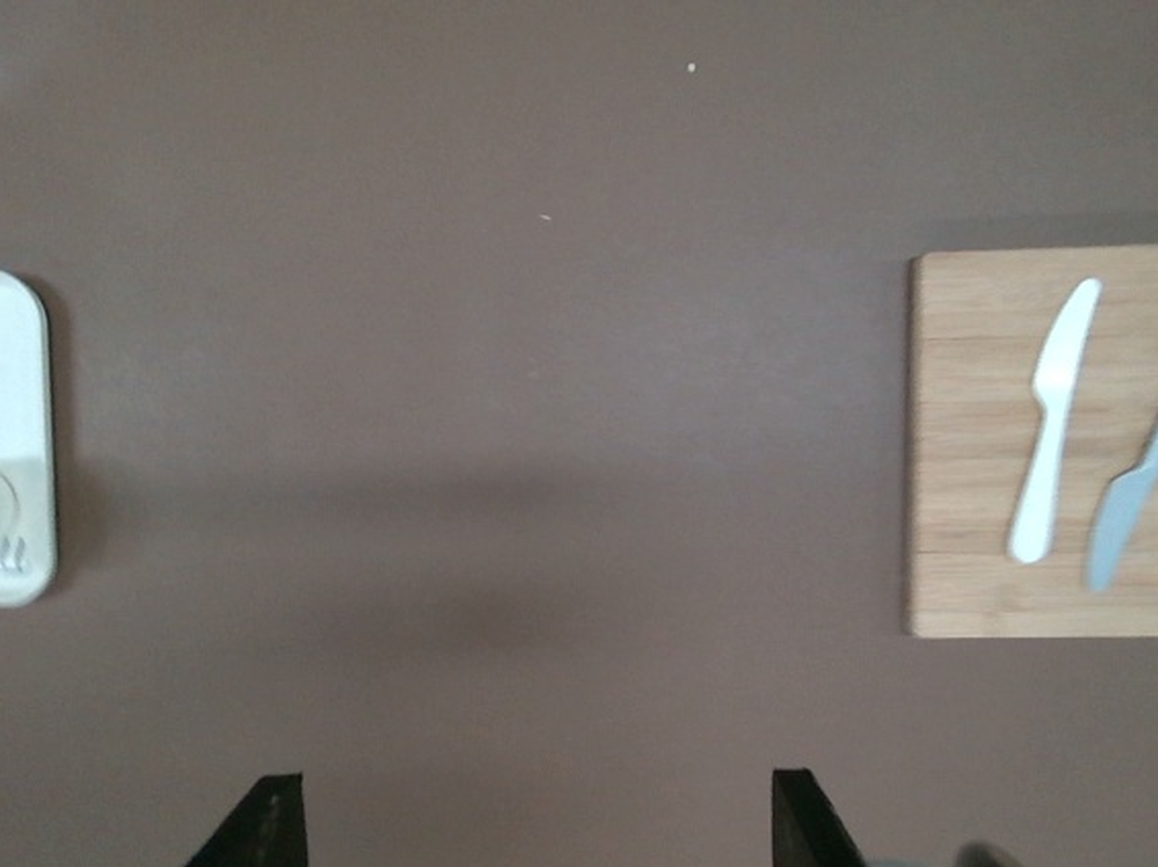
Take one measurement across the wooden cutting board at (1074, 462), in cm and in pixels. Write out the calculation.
Physical size: about 23.6 cm
Edge pixels: (1074, 249), (1074, 634)
Apparent size = 634 - 249 = 385 px
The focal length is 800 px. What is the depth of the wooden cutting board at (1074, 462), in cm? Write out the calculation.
Distance = focal length * physical size / apparent size = 800 * 23.6 / 385 = 49.0 cm
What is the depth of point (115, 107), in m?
0.503
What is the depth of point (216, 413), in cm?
52.0
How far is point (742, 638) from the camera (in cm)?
51.8
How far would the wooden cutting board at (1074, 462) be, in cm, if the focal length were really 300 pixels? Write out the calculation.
Distance = focal length * physical size / apparent size = 300 * 23.6 / 385 = 18.4 cm
